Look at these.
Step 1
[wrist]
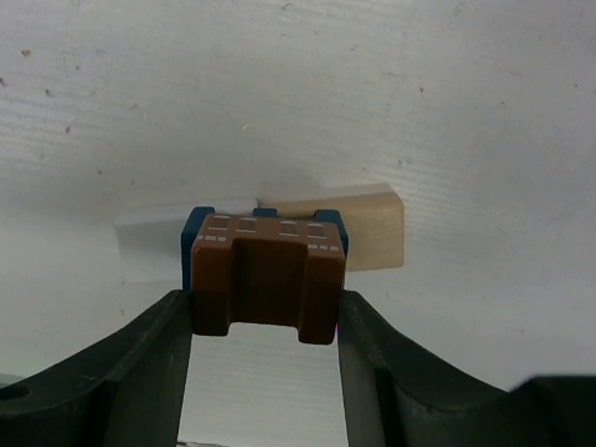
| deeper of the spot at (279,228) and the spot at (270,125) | The spot at (270,125). |
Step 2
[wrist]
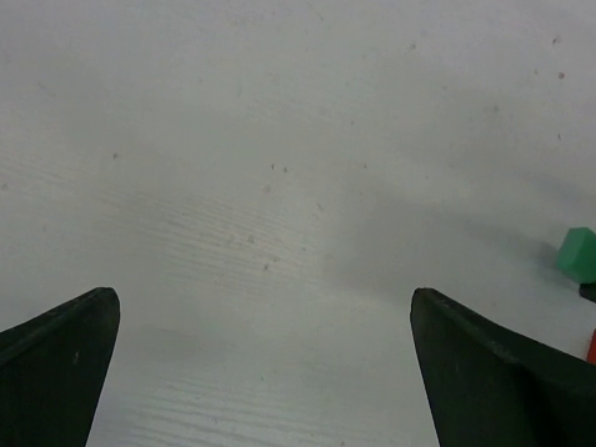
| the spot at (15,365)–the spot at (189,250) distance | 17.5 centimeters. |
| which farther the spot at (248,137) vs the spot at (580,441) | The spot at (248,137). |
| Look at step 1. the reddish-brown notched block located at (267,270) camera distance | 14.8 centimeters. |
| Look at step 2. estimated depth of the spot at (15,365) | 9.3 centimeters. |
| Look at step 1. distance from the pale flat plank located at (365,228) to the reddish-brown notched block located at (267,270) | 7.7 centimeters. |
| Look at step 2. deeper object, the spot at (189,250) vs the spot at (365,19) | The spot at (365,19). |
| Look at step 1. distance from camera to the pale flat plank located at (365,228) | 21.4 centimeters. |
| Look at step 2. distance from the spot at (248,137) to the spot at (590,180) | 27.0 centimeters. |
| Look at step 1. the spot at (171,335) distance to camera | 11.8 centimeters. |
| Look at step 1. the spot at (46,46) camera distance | 19.1 centimeters. |
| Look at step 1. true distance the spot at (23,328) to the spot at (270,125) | 15.9 centimeters. |
